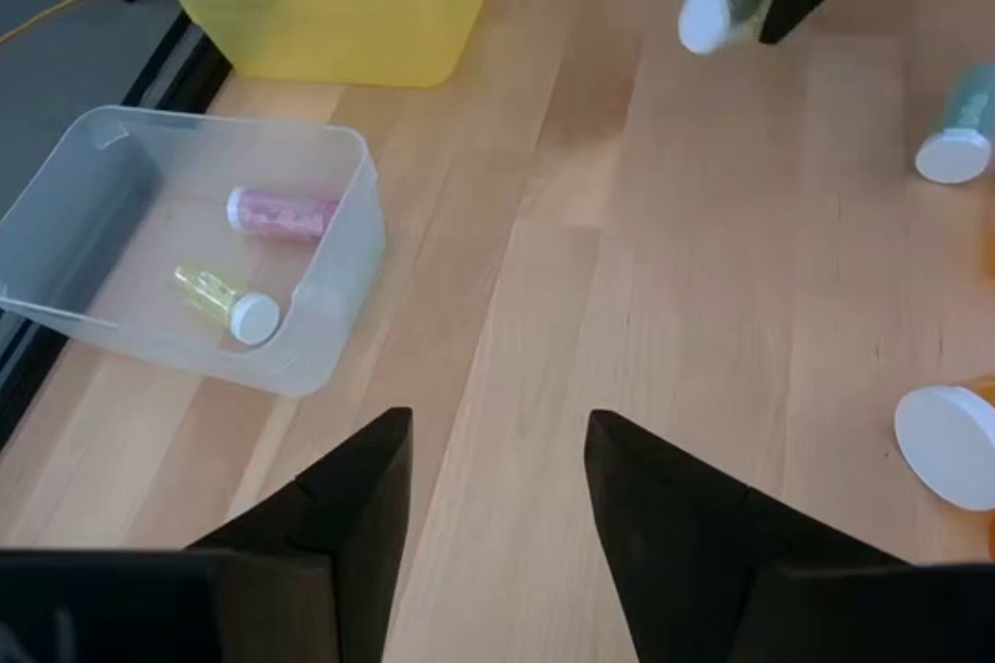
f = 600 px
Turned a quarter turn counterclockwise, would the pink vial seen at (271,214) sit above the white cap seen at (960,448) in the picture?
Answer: No.
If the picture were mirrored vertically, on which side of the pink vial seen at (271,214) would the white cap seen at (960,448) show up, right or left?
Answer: Right.
